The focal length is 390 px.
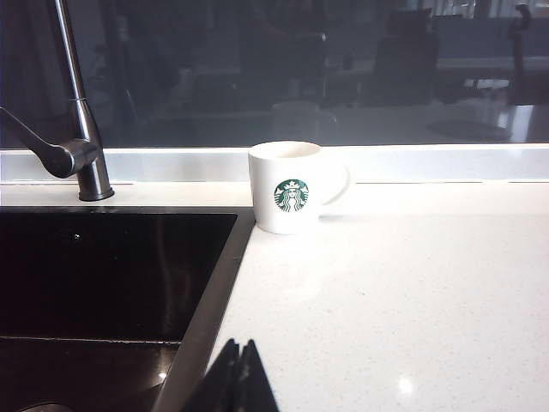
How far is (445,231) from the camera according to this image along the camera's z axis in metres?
0.436

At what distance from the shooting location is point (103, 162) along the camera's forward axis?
57.1 centimetres

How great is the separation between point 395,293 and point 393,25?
1.288ft

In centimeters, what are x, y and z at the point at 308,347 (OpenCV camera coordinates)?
(2.1, 10.1, 27.8)

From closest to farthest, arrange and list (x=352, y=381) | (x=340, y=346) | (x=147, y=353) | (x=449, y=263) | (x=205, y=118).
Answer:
(x=352, y=381), (x=340, y=346), (x=449, y=263), (x=147, y=353), (x=205, y=118)

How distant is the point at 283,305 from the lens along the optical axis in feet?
1.064

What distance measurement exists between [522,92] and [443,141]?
0.124 metres

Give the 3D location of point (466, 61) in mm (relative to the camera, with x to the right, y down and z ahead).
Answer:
(264, -203, 555)

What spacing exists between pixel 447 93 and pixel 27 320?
70.2 cm

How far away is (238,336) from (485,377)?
0.167 metres

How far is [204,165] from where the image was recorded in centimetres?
61.9

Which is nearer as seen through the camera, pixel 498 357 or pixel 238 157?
pixel 498 357

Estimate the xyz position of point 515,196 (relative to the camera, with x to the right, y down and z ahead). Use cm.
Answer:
(31.2, -1.0, 51.8)

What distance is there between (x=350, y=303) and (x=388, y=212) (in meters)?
0.198

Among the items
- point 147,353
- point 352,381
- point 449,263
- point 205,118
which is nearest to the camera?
point 352,381

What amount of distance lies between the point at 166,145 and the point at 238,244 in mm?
286

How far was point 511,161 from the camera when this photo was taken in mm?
577

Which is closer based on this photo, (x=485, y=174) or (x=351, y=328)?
(x=351, y=328)

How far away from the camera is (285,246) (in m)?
0.417

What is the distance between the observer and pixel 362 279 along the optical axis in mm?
354

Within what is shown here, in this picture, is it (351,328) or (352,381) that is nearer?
(352,381)

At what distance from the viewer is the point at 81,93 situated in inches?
20.93

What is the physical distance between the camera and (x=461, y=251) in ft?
1.287
